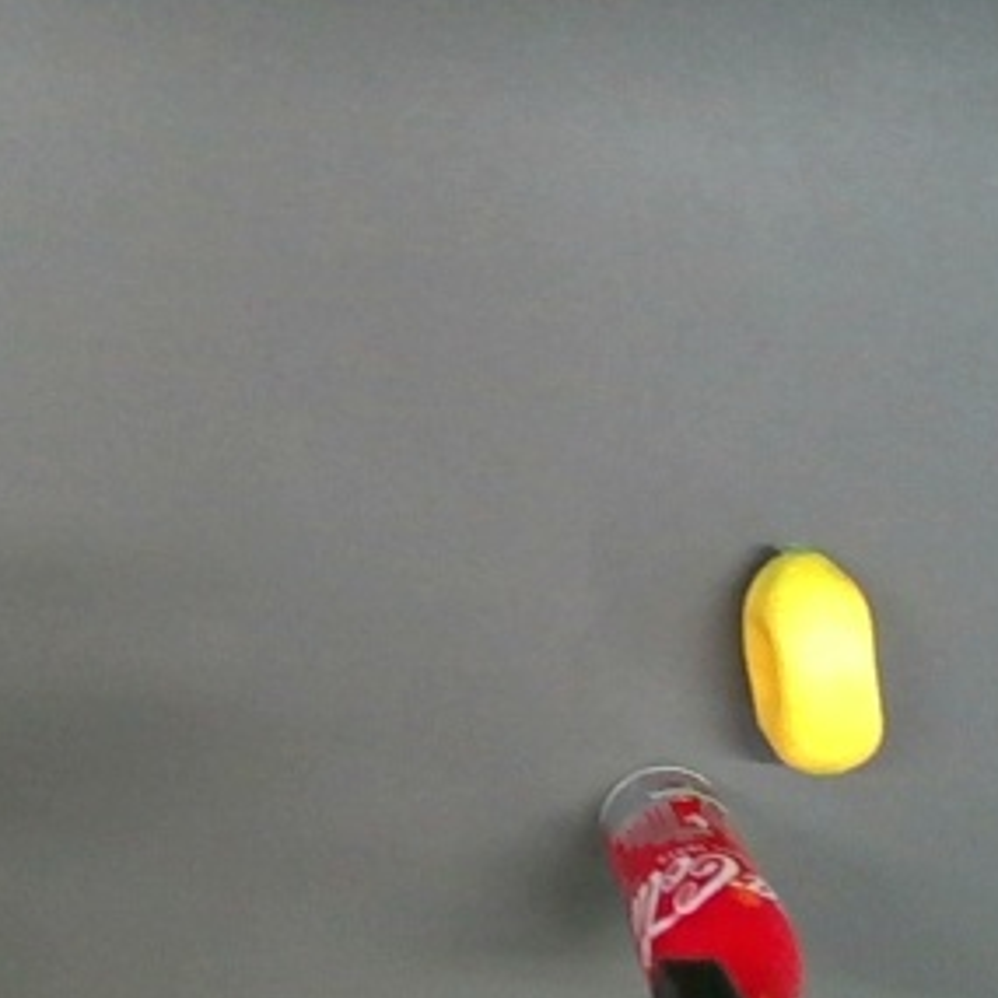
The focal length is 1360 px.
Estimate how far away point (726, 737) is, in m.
0.545
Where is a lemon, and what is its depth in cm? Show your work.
Pixel: (810, 635)
Endpoints: (799, 553), (824, 775)
Apparent span = √((824 − 799)² + (775 − 553)²) = 223 px
Real span ≈ 8.3 cm
Depth = focal length × real span / apparent span = 1360 × 8.3 / 223 = 50.6 cm
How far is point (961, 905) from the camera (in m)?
0.556
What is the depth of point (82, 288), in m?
0.520
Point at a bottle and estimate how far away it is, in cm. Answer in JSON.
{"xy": [702, 905], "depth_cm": 44.5}
